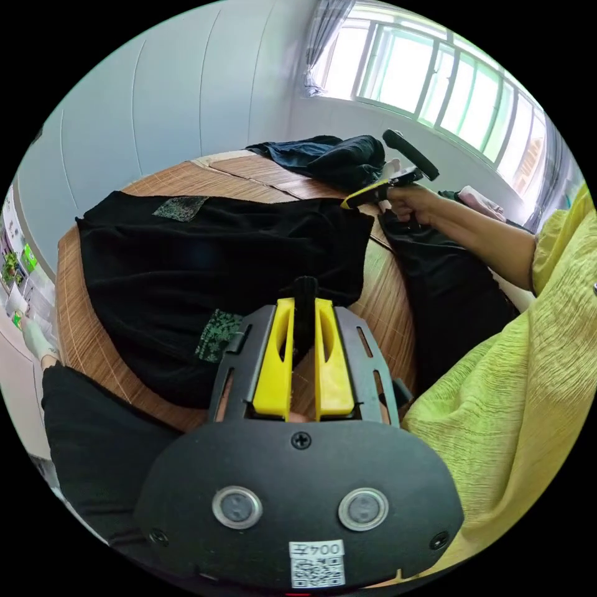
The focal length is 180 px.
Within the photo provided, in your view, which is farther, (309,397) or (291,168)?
(291,168)

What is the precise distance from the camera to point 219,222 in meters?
0.596

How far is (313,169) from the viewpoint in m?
1.078

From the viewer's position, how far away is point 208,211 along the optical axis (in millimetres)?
612

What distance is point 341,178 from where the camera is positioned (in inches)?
39.92

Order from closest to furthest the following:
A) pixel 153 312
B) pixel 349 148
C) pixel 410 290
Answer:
pixel 153 312, pixel 410 290, pixel 349 148

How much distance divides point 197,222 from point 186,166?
2.963 ft

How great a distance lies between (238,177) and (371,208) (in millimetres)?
863

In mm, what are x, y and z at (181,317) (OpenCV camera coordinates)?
(-307, 33, 382)

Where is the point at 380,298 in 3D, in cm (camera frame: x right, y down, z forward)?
(26.6, -1.8, 56.1)

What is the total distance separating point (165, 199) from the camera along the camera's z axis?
24.23 inches

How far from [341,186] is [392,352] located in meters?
1.142

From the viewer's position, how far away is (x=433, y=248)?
21.16 inches

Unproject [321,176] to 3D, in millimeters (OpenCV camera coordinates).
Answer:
(140, -919, 1072)

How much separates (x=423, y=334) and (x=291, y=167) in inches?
55.82

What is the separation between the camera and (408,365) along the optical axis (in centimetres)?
45.5

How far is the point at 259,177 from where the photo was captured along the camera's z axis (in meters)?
0.932

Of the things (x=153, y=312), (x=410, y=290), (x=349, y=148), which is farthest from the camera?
(x=349, y=148)

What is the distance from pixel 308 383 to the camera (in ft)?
1.275

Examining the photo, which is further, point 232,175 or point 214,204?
point 232,175

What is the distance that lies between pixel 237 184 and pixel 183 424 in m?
1.107

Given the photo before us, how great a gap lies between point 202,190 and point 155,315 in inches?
29.91

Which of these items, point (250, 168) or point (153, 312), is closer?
point (153, 312)
